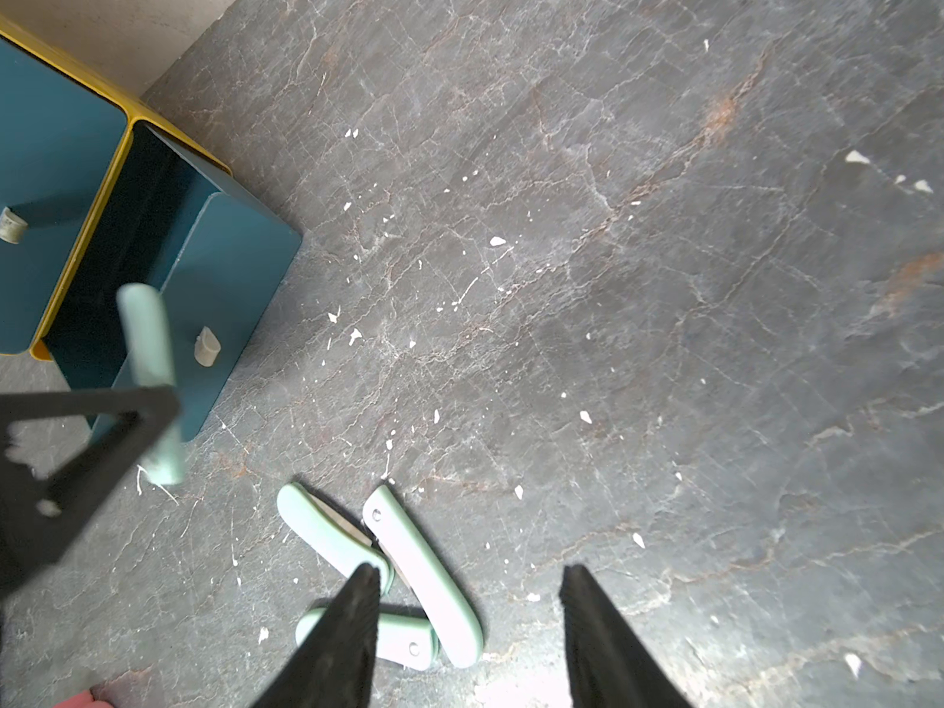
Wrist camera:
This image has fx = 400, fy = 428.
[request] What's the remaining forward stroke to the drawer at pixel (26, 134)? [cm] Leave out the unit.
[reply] 20.3
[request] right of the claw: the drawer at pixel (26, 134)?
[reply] nope
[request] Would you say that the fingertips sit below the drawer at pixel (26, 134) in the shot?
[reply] yep
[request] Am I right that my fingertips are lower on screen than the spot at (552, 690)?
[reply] nope
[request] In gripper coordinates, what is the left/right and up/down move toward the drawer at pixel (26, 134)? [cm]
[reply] left 27.1, then up 9.3
